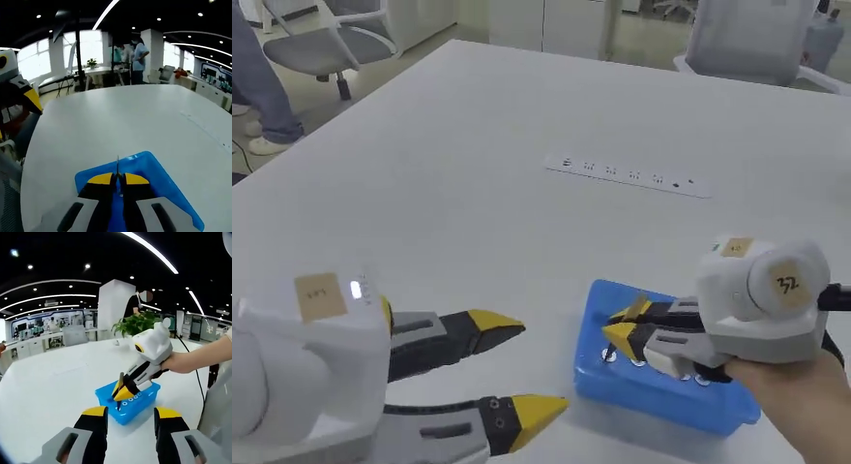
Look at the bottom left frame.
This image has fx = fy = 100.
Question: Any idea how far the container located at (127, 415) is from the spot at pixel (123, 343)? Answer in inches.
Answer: About 36.0 inches.

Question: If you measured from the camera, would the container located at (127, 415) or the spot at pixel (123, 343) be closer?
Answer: The container located at (127, 415).

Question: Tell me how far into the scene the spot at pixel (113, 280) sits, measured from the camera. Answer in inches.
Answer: About 110.0 inches.

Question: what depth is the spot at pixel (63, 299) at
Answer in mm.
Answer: About 4342 millimeters.

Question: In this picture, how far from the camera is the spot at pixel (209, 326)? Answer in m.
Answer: About 3.657 meters.

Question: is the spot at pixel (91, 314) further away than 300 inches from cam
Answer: No.

